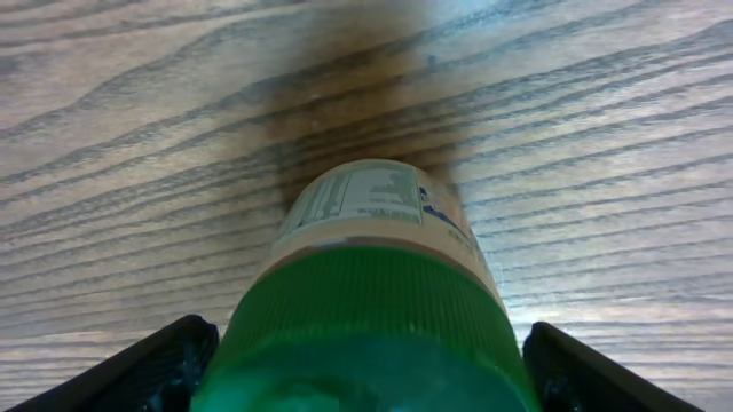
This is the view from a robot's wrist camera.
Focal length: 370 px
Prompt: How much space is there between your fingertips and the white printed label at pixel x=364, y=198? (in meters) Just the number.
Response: 0.036

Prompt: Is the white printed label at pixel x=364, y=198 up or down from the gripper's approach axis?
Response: up

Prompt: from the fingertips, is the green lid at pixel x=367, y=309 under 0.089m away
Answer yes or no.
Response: yes

